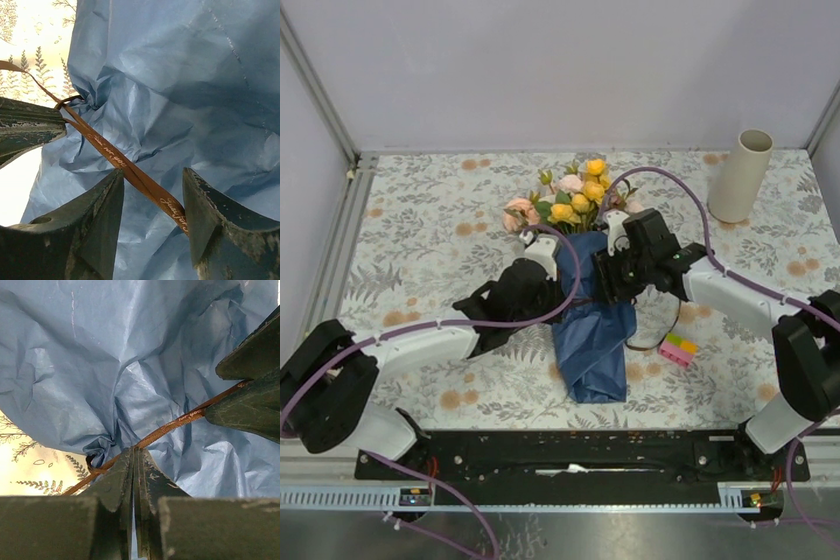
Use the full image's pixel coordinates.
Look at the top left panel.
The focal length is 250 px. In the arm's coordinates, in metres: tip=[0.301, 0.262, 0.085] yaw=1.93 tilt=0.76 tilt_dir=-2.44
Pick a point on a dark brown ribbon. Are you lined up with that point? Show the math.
Dark brown ribbon: pixel (108, 152)
Going straight down, the gripper lands at: (159, 168)
Error right in the picture ≈ -0.028 m
Error up in the picture ≈ 0.011 m
Picture right, in the arm's axes = (cos(yaw), sin(yaw)) = (cos(1.93), sin(1.93)) = (-0.352, 0.936)
Picture up, in the arm's axes = (-sin(yaw), cos(yaw)) = (-0.936, -0.352)
Move = error right * picture right + error up * picture up = -0.028 * (-0.352, 0.936) + 0.011 * (-0.936, -0.352) = (0.000, -0.030) m
New position = tip + move = (0.301, 0.262) + (0.000, -0.030) = (0.301, 0.232) m
Length of the move = sqrt(0.000^2 + (-0.030)^2) = 0.030 m
Lined up (within 0.02 m)? 0.030 >= 0.02, so no
